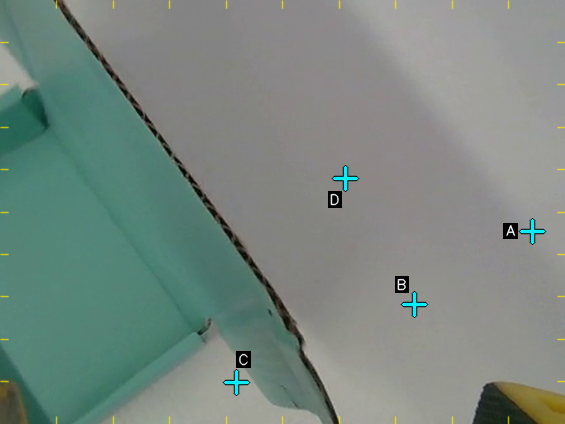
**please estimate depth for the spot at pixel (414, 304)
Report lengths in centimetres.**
about 27.2 cm

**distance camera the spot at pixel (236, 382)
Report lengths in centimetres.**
about 25.3 cm

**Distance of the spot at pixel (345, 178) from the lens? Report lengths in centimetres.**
about 28.1 cm

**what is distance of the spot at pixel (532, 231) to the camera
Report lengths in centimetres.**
about 28.9 cm

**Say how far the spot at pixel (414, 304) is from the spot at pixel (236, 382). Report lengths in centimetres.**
about 10.4 cm

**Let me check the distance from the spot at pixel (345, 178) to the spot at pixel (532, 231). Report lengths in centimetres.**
about 11.0 cm

